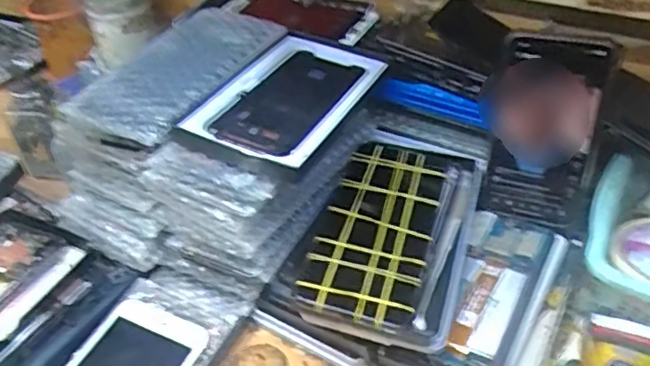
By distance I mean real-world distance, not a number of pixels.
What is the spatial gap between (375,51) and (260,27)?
0.323ft

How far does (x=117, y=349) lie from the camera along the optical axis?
41.1cm

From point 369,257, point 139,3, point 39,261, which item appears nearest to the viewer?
point 369,257

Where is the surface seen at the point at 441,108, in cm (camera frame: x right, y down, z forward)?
(9.5, -6.1, 48.7)

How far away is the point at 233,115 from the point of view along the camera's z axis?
1.345 ft

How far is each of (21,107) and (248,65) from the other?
0.828 feet

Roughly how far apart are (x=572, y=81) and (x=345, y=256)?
20.5 cm

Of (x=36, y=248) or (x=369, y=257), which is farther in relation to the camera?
(x=36, y=248)

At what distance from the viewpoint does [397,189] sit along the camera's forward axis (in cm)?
44.9

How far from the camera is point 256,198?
376 millimetres

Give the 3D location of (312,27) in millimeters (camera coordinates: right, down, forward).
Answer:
(-12, -147, 555)

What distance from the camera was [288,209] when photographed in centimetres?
43.2

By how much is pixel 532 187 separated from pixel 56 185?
452 mm

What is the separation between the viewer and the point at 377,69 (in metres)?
0.458

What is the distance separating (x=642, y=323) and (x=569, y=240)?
8.5cm

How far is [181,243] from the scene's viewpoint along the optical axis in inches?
17.65

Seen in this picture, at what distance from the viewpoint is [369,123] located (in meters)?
0.488

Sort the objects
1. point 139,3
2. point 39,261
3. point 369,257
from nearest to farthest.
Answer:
point 369,257 → point 39,261 → point 139,3

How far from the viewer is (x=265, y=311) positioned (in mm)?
453

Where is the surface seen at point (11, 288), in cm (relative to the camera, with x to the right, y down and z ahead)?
(-23.1, 7.8, 43.0)

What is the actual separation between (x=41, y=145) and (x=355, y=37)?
1.152 feet

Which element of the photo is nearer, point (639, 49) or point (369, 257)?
point (369, 257)
